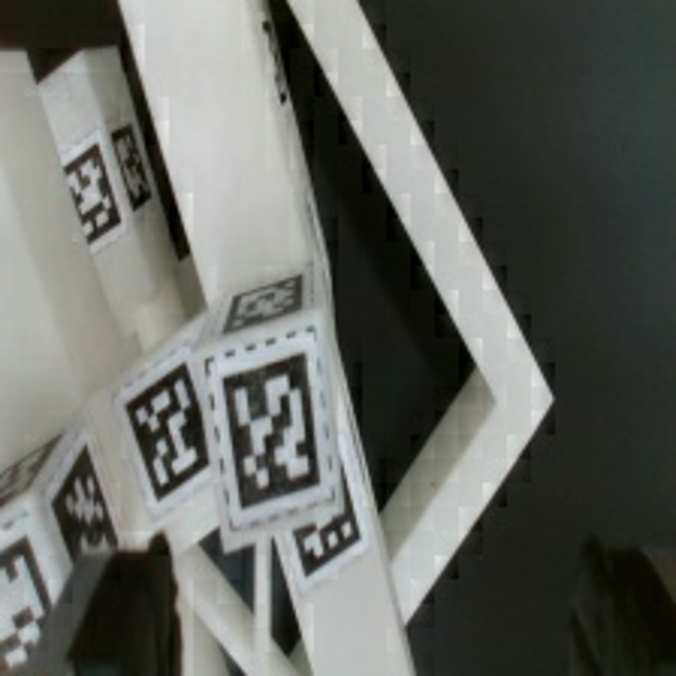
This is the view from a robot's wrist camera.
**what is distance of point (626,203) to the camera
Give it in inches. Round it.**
Approximately 10 in.

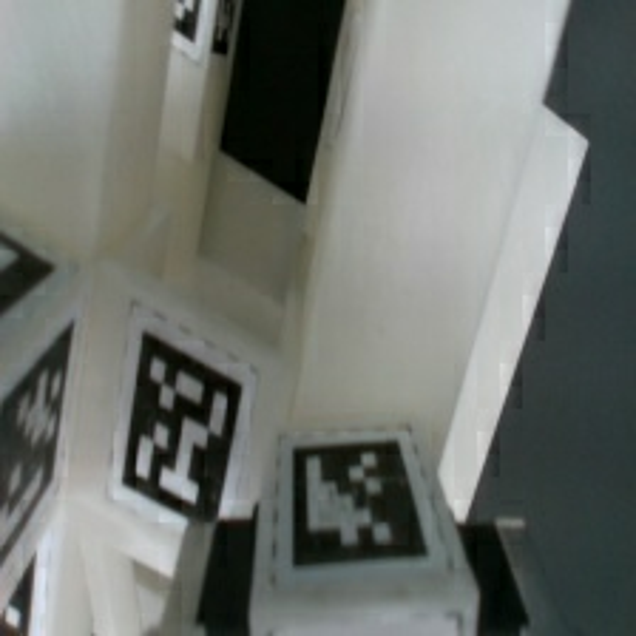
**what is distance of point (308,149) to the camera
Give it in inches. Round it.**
Approximately 7 in.

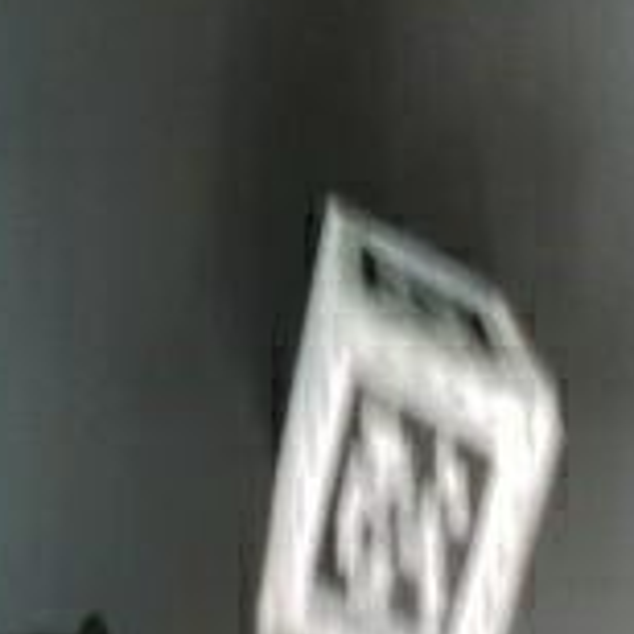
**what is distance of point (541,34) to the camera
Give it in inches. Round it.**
Approximately 4 in.

